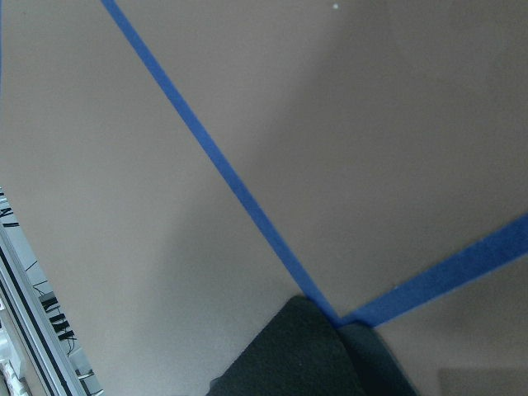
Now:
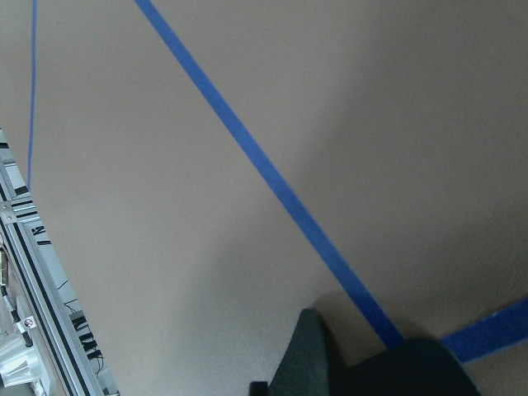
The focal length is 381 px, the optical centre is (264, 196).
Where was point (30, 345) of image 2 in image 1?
[0, 327]
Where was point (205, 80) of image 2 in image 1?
[168, 82]
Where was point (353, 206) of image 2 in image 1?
[293, 200]
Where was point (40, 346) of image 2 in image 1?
[9, 328]
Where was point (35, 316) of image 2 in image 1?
[3, 298]
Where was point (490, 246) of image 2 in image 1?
[392, 234]
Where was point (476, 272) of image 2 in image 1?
[383, 255]
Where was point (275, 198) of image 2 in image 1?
[231, 191]
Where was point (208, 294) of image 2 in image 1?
[173, 275]
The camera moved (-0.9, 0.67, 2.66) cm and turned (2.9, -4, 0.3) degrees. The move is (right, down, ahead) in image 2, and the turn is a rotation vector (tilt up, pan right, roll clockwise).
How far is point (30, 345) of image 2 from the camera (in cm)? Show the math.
Match in image 1: (0, 327)
Lens distortion: small
With the camera's turn undone = (0, 327) rotated by (-2.9, 4, -0.3) degrees = (34, 344)
Shift in x = 34 - 30 = 4 px, too small to triangulate
Depth by eye: about 106.6 cm
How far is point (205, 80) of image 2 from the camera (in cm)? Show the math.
Match in image 1: (168, 82)
Lens distortion: small
With the camera's turn undone = (168, 82) rotated by (-2.9, 4, -0.3) degrees = (196, 105)
Shift in y = 105 - 80 = 25 px
Pixels from centre = 105 - 196 = -91 px
Depth = (focal length * move down - pixels from centre * move ahead) / shift = (381 * 0.67 - (-91) * 2.66) / 25 = (255.27 - (-242.06)) / 25 = 497.33 / 25 = 19.9 cm
